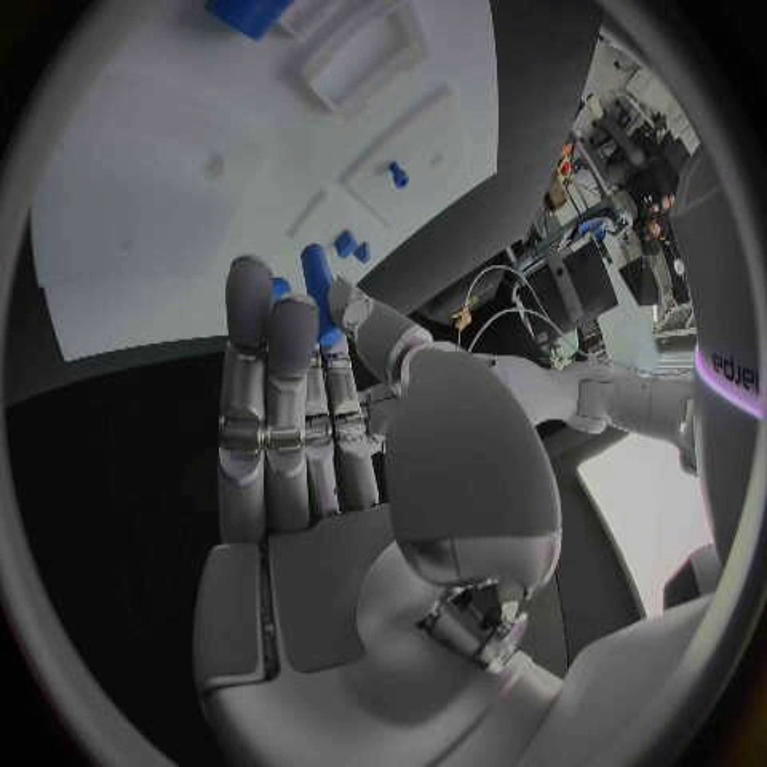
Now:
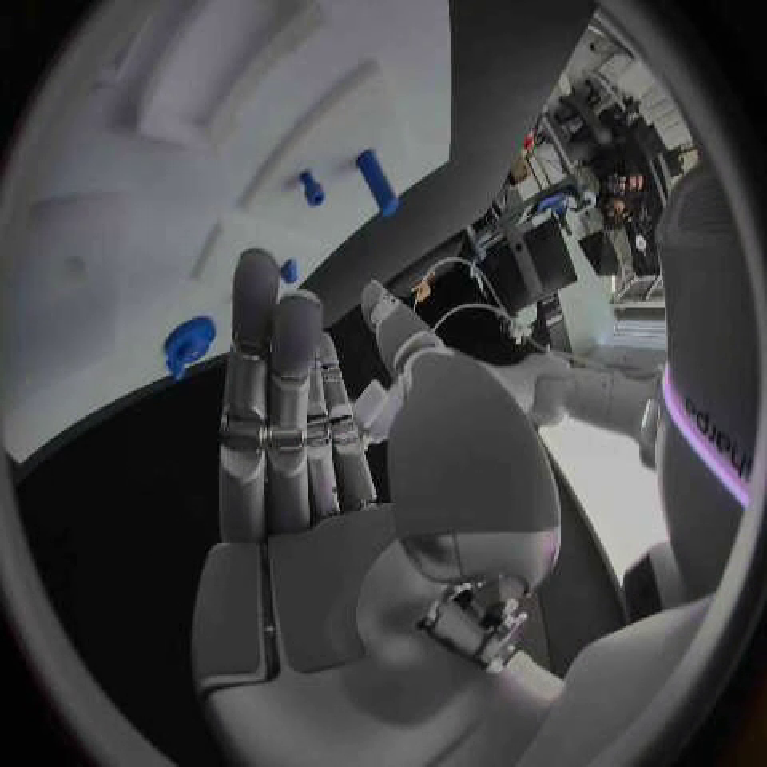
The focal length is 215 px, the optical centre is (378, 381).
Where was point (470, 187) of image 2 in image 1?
[513, 203]
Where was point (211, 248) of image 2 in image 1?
[310, 211]
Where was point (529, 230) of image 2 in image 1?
[569, 254]
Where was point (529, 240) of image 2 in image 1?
[569, 264]
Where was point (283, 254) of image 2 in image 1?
[362, 236]
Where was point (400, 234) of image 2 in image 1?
[452, 244]
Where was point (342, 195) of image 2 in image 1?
[413, 193]
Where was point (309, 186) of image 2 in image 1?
[396, 172]
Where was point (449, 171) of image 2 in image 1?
[495, 186]
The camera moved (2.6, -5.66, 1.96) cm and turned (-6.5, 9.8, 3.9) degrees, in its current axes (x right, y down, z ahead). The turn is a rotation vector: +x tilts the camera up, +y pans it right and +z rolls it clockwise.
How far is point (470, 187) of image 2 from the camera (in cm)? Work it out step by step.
In image 1: (513, 203)
Lens distortion: too large to triangulate
Depth ≈ 29.4 cm
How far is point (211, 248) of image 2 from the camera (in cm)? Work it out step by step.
In image 1: (310, 211)
Lens distortion: too large to triangulate
Depth ≈ 11.7 cm
